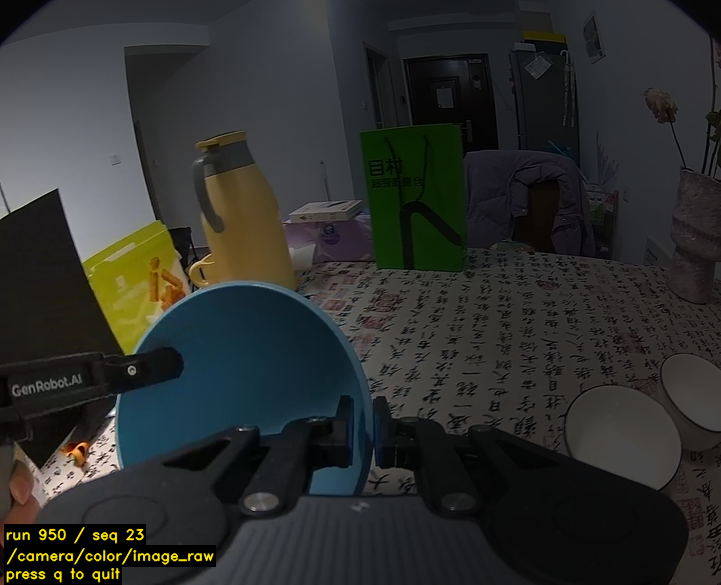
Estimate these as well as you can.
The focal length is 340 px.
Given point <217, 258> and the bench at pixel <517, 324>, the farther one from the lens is point <217, 258>.
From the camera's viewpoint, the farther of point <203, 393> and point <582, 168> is point <582, 168>.
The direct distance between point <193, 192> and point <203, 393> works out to 4.049 m.
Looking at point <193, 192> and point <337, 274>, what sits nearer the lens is point <337, 274>.
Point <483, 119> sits 3.819 m from the camera.
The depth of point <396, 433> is 0.100 m.
